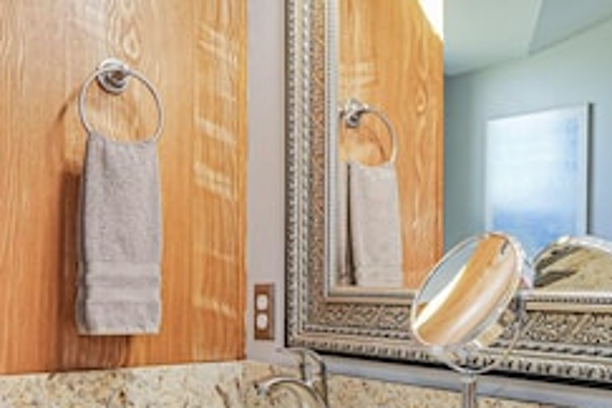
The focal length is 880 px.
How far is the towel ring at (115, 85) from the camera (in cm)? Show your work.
Edge pixels: (76, 104), (163, 104)
Physical size ≈ 17.3 cm
Apparent size = 163 - 76 = 87 px
Distance from the camera = focal length × physical size / apparent size = 880 × 17.3 / 87 = 175.0 cm
